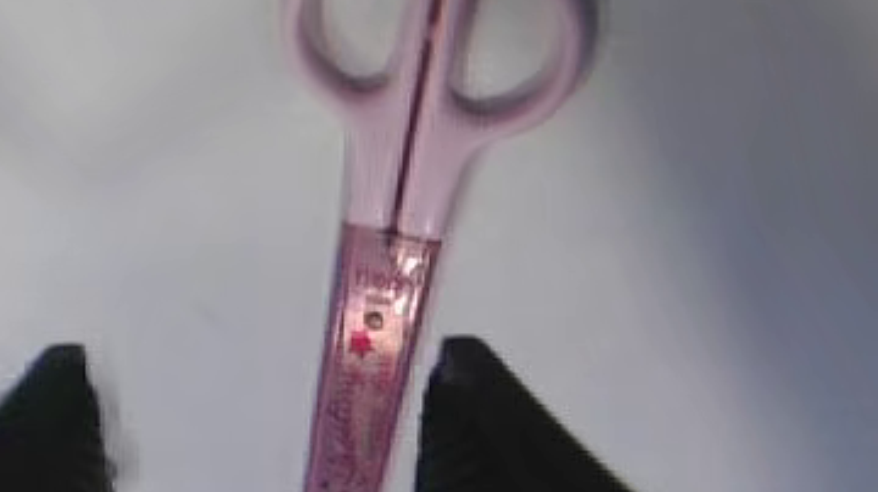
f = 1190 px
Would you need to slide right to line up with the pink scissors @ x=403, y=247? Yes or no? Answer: yes
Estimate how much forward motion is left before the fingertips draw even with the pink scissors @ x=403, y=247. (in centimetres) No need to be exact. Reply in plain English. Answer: The fingertips would draw even with the pink scissors @ x=403, y=247 after a forward move of 9 cm.
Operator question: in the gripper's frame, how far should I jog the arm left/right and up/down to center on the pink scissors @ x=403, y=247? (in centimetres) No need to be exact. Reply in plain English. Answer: To center the pink scissors @ x=403, y=247 on the tool axis, the gripper moves 3 cm to the right and 4 cm down.
